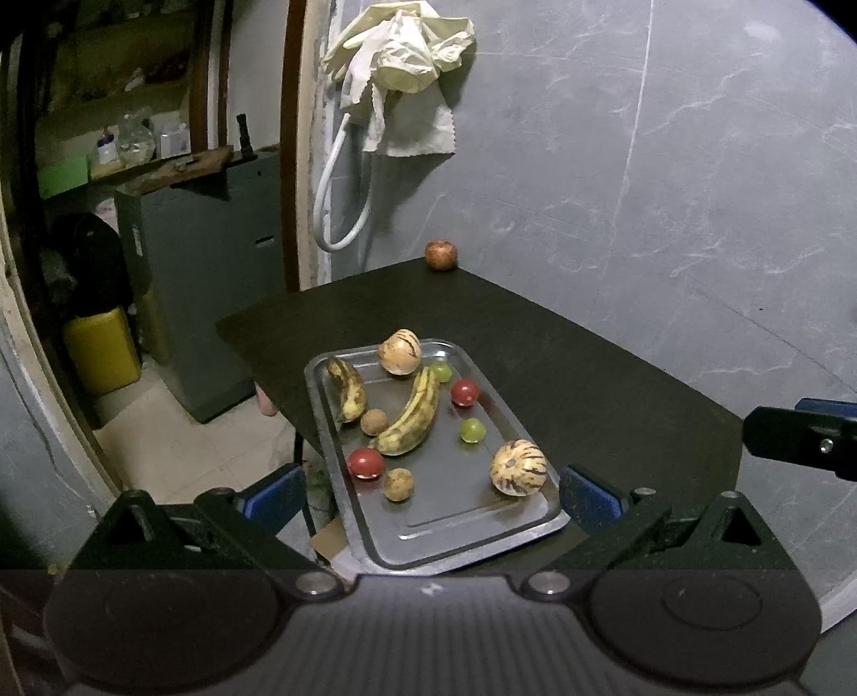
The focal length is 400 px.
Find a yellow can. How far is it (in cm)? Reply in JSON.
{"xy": [102, 351], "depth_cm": 123.5}
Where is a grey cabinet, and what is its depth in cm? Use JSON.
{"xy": [204, 279], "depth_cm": 108.9}
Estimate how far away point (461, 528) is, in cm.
33.3
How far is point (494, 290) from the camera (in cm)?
73.6
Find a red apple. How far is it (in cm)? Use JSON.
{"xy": [441, 253], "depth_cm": 75.0}
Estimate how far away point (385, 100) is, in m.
0.622
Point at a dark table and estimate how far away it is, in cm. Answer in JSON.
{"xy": [589, 375], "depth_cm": 54.3}
